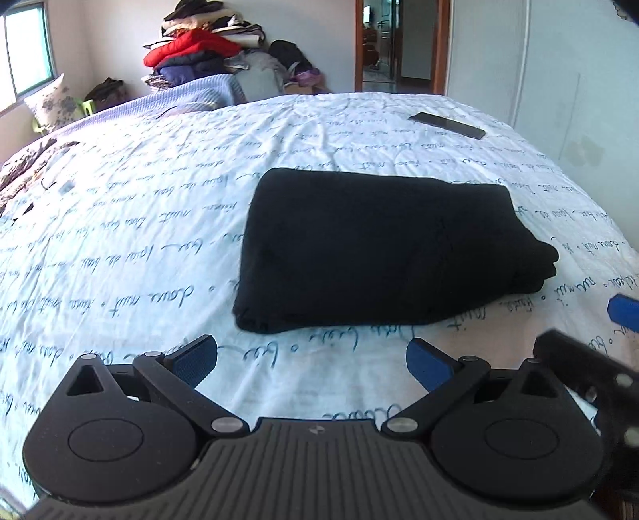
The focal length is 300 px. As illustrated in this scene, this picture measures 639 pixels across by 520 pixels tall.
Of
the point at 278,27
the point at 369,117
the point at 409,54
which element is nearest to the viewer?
the point at 369,117

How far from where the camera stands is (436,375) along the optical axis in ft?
0.33

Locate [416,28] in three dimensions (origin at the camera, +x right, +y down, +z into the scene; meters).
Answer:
(1.275, -3.033, 2.736)

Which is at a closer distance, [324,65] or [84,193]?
[84,193]

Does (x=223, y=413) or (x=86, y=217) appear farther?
(x=86, y=217)

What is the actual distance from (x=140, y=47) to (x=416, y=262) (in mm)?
3025

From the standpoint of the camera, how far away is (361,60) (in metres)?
2.11

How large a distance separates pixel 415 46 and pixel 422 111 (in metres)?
3.60

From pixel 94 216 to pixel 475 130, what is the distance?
0.69m

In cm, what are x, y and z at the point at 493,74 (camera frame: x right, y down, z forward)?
(71.1, -77.1, 85.2)

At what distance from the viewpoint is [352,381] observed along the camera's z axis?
0.17m

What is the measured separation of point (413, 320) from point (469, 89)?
1.41 metres

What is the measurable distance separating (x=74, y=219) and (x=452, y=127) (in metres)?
0.68

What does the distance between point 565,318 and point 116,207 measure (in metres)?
0.54

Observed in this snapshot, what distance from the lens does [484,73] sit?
3.028 ft

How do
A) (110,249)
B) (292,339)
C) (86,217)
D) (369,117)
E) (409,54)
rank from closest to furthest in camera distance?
1. (292,339)
2. (110,249)
3. (86,217)
4. (369,117)
5. (409,54)

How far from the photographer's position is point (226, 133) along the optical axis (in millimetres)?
512

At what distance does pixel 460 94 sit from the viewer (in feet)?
3.92

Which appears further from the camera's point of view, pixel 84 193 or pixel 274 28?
pixel 274 28

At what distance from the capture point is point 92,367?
74 mm

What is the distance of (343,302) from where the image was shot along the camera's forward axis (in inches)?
8.29

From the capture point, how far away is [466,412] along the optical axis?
6.2 centimetres

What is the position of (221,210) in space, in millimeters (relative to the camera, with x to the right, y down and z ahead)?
(-106, -63, 318)
